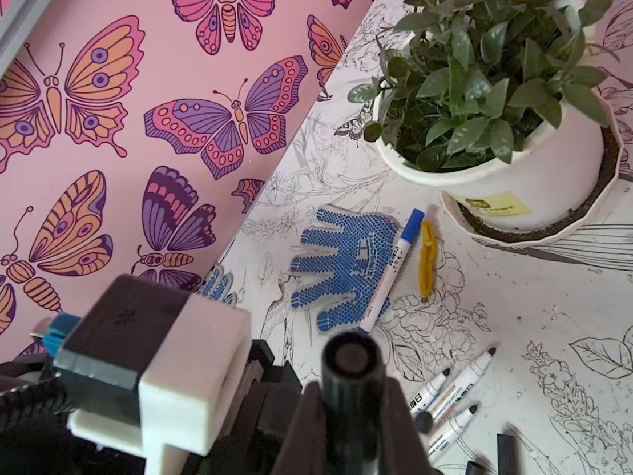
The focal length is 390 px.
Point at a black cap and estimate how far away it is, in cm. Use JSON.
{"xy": [475, 471], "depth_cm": 29.4}
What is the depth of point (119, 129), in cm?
59.7
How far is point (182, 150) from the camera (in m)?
0.658
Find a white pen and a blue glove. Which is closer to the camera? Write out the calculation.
White pen: pixel (471, 373), depth ≈ 32.5 cm
Blue glove: pixel (349, 245), depth ≈ 48.2 cm
Depths: 32.5 < 48.2
Answer: white pen
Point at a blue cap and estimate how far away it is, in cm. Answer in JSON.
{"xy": [410, 233], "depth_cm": 41.3}
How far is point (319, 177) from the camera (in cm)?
58.7
